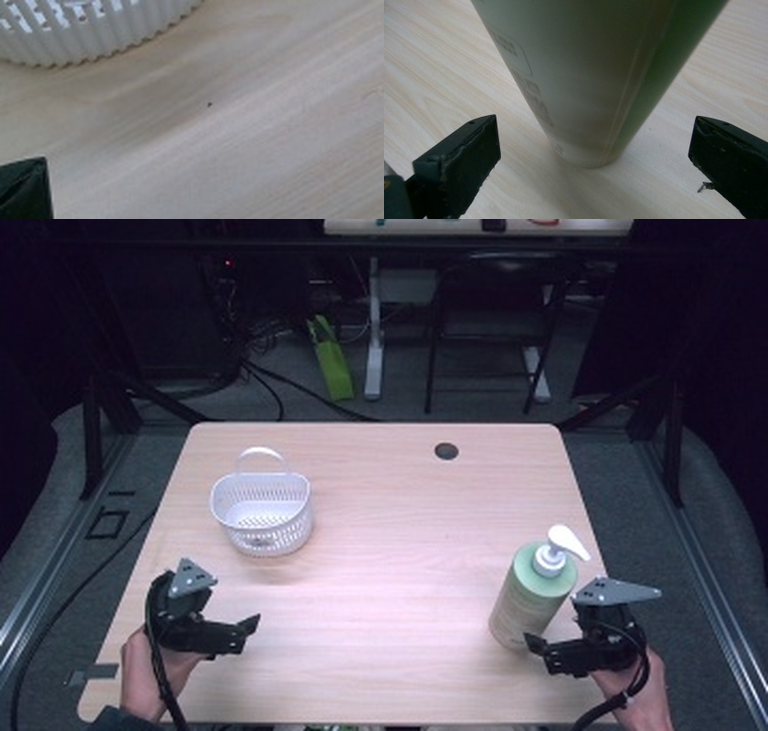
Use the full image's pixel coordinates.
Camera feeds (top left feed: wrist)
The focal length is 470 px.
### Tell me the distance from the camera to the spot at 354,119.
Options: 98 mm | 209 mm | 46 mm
209 mm

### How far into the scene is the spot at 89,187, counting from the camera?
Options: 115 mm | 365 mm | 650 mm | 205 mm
205 mm

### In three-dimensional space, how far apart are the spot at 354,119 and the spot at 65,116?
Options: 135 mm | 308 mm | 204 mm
135 mm

